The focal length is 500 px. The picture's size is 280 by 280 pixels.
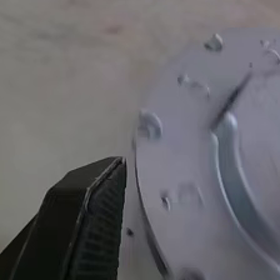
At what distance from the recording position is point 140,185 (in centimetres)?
10.7

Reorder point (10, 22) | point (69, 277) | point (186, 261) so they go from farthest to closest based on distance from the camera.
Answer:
point (10, 22) > point (186, 261) > point (69, 277)

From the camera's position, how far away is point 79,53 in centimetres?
18.5

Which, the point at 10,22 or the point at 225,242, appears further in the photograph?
the point at 10,22

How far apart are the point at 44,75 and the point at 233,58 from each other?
7.2cm

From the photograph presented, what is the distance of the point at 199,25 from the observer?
205 millimetres

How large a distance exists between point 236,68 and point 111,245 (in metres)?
0.07

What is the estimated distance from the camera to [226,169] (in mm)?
108

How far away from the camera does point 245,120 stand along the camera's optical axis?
11.2 centimetres

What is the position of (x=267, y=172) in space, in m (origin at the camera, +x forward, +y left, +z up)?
(0.106, -0.028, -0.007)

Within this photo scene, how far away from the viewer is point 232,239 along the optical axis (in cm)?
10.1

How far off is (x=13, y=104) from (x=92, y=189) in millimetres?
93

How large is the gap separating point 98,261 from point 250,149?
0.05m

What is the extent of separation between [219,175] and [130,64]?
8.6 cm

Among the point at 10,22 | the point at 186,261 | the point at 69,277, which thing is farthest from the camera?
the point at 10,22

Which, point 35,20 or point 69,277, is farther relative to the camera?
point 35,20

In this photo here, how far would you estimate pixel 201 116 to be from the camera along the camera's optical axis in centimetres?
11.8

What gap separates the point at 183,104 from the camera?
0.12 meters

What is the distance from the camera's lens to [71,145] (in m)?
0.16

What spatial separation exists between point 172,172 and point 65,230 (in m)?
0.04

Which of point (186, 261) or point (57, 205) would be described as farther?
point (186, 261)

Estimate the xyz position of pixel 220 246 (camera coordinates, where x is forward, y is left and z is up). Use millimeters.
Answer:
(100, -16, -22)

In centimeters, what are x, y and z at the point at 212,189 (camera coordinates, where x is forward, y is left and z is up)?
(10.7, -1.6, -1.1)
